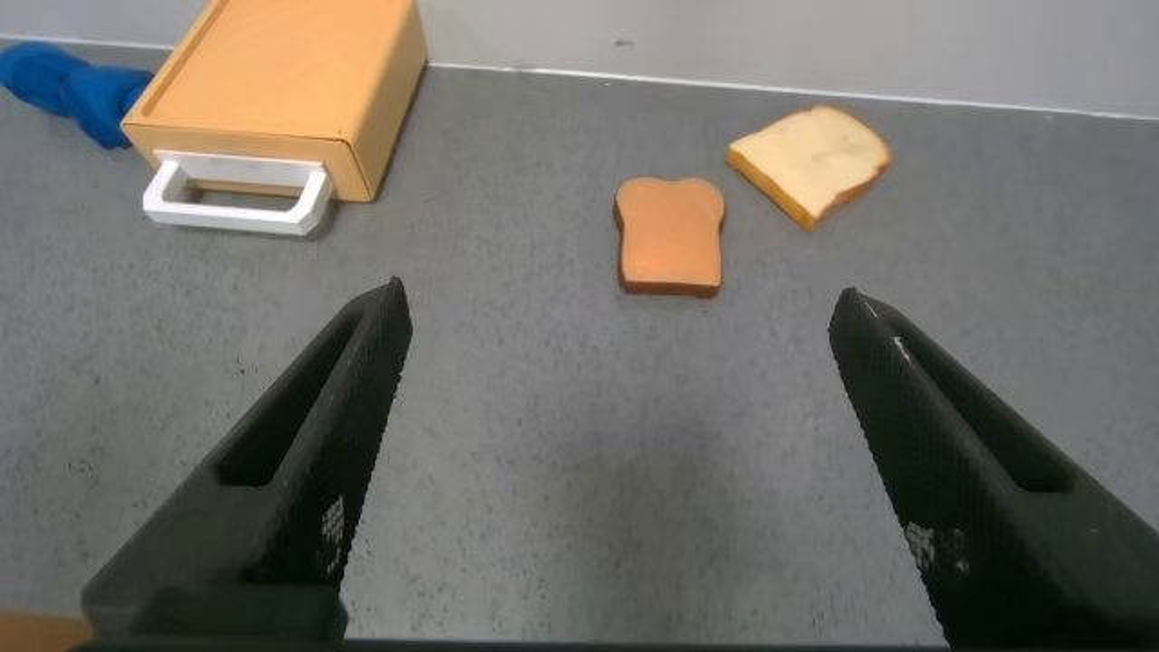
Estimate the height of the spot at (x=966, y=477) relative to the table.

roughly 33 centimeters

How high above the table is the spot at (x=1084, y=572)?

roughly 34 centimeters

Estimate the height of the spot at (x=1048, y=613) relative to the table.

roughly 33 centimeters

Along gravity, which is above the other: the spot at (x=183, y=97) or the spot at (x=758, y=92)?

the spot at (x=183, y=97)

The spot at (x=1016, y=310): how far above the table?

roughly 0 centimeters

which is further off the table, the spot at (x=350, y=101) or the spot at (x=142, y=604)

the spot at (x=142, y=604)

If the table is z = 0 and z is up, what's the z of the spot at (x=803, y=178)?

roughly 2 centimeters

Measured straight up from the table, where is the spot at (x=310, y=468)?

roughly 33 centimeters

